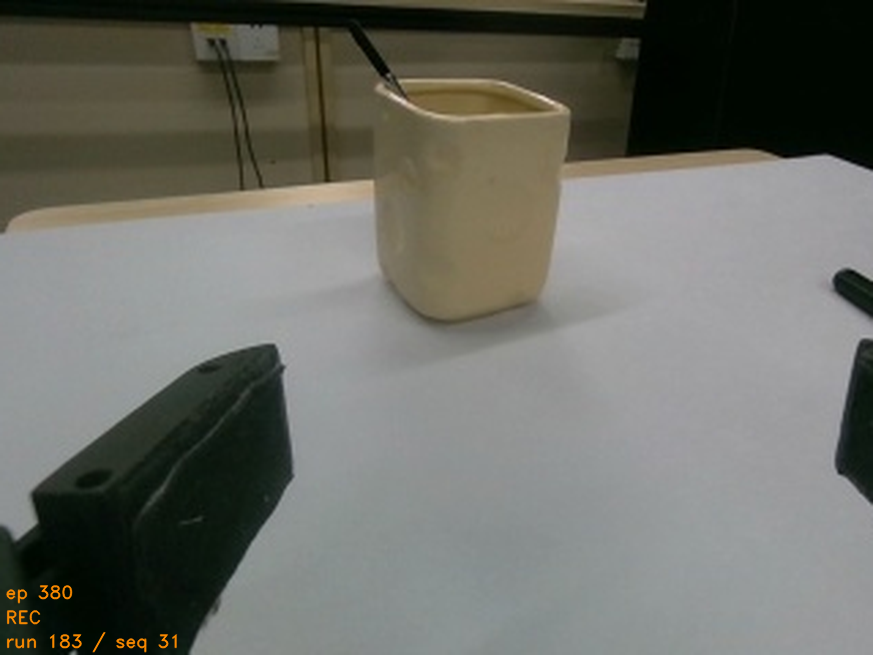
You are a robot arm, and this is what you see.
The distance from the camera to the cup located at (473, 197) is 27.6 cm.
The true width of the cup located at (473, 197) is 9.4 cm.
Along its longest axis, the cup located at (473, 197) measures 13.4 cm.
